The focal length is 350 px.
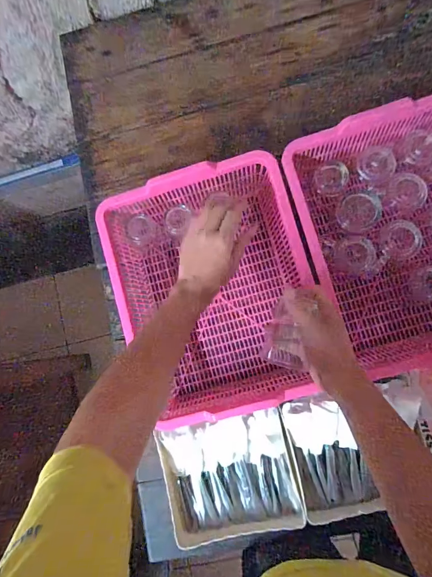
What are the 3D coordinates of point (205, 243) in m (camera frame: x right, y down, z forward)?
(-0.014, -0.060, 0.484)

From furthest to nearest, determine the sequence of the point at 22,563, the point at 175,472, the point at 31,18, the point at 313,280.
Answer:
1. the point at 31,18
2. the point at 175,472
3. the point at 313,280
4. the point at 22,563

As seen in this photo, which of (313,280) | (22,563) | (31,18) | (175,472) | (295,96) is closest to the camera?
(22,563)

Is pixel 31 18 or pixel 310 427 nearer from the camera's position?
pixel 310 427

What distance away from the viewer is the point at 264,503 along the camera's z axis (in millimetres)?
593

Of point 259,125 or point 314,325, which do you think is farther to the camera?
point 259,125

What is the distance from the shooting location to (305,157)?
0.568 metres

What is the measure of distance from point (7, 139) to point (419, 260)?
1237 mm

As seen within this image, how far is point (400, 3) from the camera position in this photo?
709mm

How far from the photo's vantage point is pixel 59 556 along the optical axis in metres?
0.245

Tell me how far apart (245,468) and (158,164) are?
59.2cm

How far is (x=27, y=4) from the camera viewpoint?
77.1 centimetres

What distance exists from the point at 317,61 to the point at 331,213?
358 mm

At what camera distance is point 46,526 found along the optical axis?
0.252m

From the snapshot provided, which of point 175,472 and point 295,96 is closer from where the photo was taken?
point 175,472

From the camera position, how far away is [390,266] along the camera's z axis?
56.7 centimetres

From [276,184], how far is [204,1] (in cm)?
48.8

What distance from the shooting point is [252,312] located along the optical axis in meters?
0.638

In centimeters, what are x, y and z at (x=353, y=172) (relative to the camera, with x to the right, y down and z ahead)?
(21.9, -18.4, 57.8)

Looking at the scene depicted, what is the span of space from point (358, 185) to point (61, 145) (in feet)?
3.364

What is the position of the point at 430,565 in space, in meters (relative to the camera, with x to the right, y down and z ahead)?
(0.206, 0.266, 0.336)

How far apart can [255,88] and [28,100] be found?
70.2cm

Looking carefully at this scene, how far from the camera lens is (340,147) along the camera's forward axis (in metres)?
0.571
